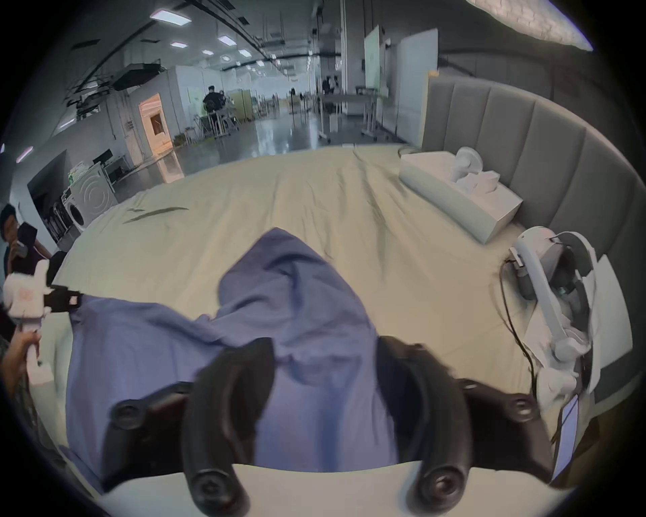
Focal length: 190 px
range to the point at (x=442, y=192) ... 35 centimeters
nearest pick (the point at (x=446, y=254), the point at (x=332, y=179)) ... the point at (x=446, y=254)
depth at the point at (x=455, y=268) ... 26 centimeters
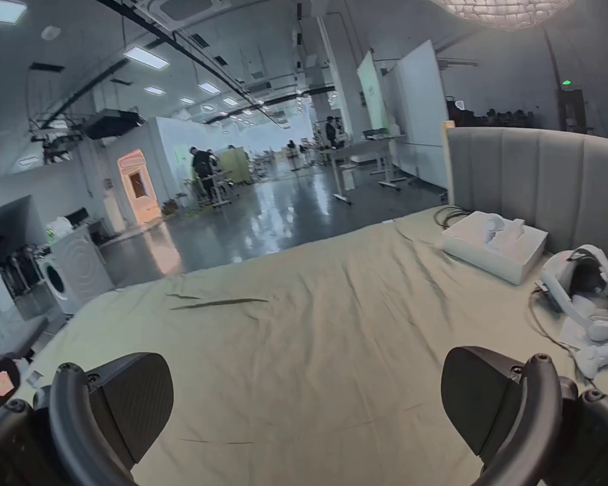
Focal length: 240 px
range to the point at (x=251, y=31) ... 489 centimeters
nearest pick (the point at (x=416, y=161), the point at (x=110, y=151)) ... the point at (x=416, y=161)
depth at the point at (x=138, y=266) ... 304 centimeters
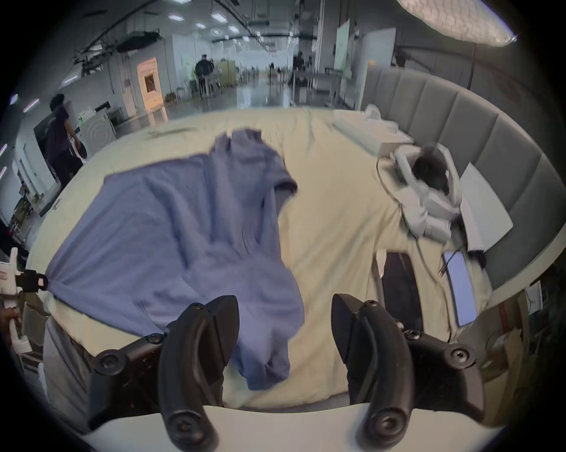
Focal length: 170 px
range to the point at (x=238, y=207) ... 30 centimeters
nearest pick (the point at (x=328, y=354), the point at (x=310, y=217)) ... the point at (x=328, y=354)
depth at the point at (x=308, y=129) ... 56 centimeters
